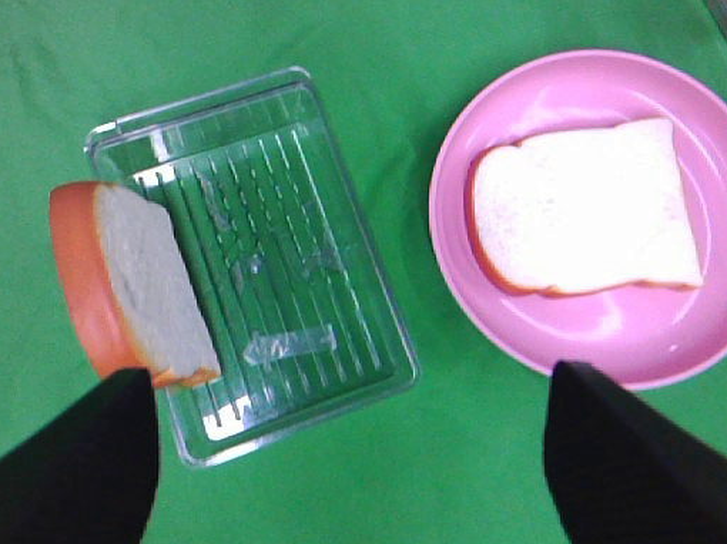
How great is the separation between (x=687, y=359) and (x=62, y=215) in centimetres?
34.6

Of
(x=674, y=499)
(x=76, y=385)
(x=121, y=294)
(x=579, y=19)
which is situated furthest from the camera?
(x=579, y=19)

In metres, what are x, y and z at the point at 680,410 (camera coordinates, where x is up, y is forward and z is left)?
(-0.083, 0.438, -0.191)

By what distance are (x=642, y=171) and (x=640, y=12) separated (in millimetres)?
123

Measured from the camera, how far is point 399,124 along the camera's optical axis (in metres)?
0.45

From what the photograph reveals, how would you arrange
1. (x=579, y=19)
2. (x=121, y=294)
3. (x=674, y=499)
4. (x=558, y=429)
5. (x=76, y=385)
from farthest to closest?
(x=579, y=19) > (x=76, y=385) > (x=121, y=294) > (x=558, y=429) > (x=674, y=499)

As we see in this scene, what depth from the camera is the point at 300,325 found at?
16.80 inches

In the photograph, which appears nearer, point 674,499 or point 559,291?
point 674,499

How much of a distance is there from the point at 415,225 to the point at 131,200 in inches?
6.87

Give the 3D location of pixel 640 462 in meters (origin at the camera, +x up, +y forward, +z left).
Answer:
(-0.024, 0.091, -0.034)

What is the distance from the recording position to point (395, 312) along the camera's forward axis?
0.43m

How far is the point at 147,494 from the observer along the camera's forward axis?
4.56 inches

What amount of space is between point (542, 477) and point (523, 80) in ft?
0.79

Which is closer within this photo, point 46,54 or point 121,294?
point 121,294

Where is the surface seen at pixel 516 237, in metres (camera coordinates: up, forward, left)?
(0.021, 0.420, -0.091)

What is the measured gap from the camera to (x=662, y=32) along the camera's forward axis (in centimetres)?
47.1

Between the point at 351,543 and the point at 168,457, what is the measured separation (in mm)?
115

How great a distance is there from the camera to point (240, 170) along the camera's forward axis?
0.44m

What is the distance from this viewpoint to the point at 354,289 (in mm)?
431

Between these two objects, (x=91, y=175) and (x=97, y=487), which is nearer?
(x=97, y=487)

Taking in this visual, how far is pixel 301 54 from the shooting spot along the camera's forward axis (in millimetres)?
450

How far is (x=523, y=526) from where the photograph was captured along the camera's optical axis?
0.42 meters

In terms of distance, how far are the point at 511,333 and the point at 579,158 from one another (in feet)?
0.38
